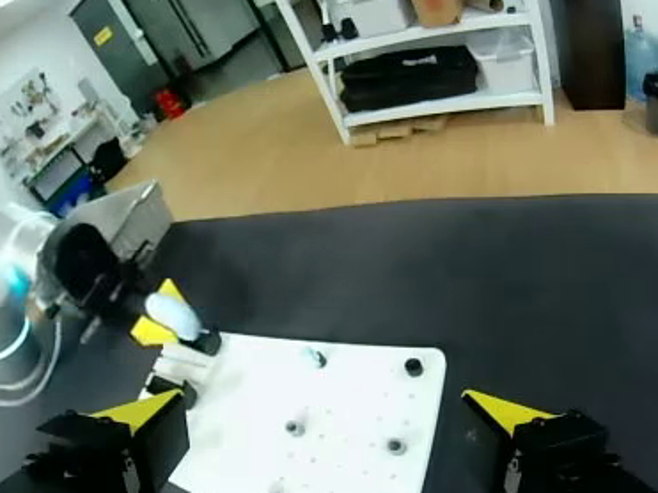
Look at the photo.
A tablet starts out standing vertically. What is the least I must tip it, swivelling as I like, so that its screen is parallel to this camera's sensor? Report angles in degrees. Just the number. 40
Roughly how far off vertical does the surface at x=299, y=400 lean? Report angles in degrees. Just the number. 90
